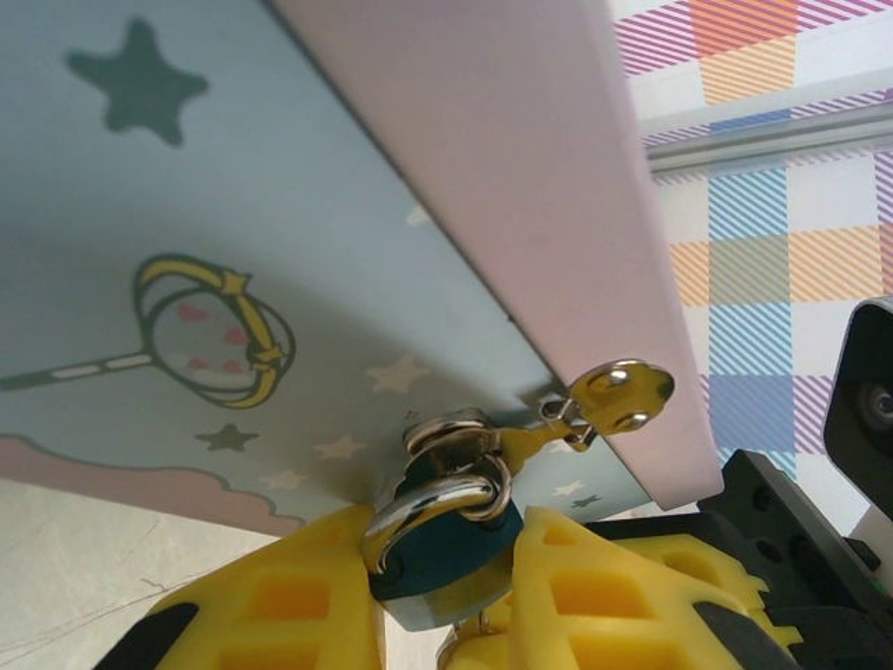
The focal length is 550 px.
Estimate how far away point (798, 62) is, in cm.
57.4
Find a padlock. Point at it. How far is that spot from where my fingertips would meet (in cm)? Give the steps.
Where the fingertips would meet: pixel (443, 544), depth ≈ 9.3 cm
Padlock: pixel (438, 547), depth ≈ 7.9 cm
Ahead = object depth - fingertip depth = 7.9 - 9.3 = -1.4 cm
Right of the fingertips ≈ -0.1 cm
Down from the fingertips ≈ -0.5 cm
Total distance = sqrt(ahead^2 + right^2 + down^2) = sqrt((-1.4)^2 + (-0.1)^2 + (-0.5)^2) = 1.5 cm
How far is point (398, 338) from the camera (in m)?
0.068
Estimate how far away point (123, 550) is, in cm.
12.9
